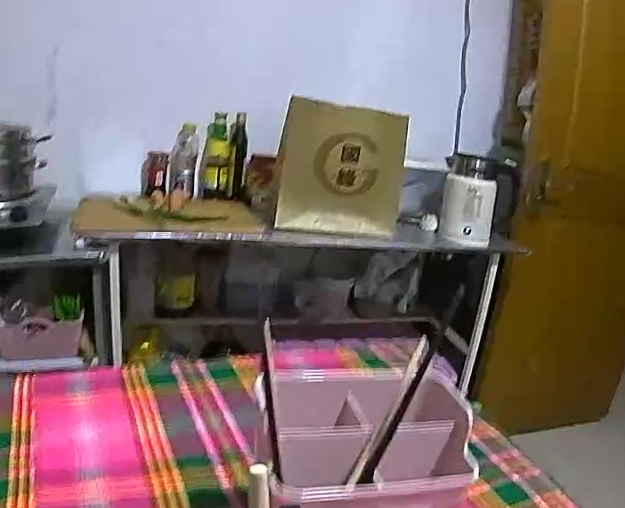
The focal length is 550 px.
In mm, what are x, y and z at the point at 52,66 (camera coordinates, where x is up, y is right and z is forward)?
(575, -707, 1382)

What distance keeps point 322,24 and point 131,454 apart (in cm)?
145.8

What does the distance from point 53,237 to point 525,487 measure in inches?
43.30

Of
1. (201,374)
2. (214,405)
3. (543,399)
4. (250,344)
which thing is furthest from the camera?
(543,399)

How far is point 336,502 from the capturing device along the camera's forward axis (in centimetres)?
31.0

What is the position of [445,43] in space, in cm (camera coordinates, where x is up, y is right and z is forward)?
(72.8, 45.1, 172.3)

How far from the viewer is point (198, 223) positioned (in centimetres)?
122.3

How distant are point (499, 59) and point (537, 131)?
46.0 cm

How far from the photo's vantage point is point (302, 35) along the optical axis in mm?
1588

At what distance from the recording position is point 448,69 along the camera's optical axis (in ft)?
5.755

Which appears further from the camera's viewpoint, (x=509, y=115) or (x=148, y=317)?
(x=509, y=115)

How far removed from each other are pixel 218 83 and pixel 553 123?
0.976 metres

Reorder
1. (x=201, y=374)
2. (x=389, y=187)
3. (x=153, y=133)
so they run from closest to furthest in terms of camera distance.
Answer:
1. (x=201, y=374)
2. (x=389, y=187)
3. (x=153, y=133)

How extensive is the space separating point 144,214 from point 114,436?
0.823 metres

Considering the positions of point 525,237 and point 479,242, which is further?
point 525,237

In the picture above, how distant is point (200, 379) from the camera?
2.050 ft

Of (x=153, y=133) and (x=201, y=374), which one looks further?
(x=153, y=133)

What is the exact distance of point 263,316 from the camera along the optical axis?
1.633m

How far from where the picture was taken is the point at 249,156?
1.627 metres

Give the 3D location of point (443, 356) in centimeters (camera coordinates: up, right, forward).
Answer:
(-31.2, 42.0, 168.9)

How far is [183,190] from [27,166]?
411mm

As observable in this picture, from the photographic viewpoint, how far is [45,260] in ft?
3.464

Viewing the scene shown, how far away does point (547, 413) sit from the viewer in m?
1.862
